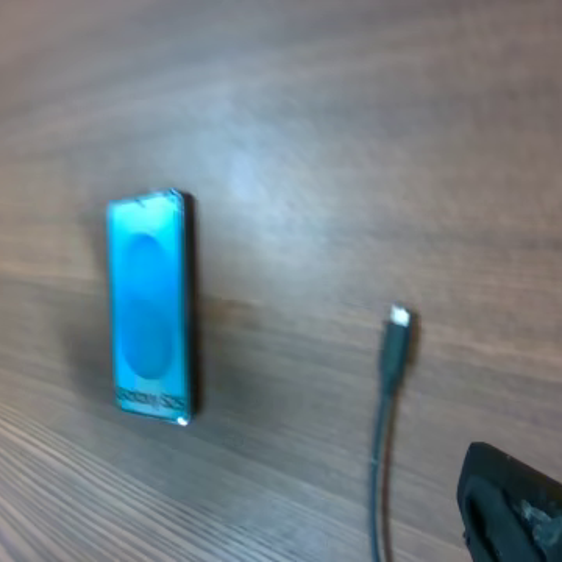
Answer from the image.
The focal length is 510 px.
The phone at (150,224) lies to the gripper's left.
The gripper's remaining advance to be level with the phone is 9 in.
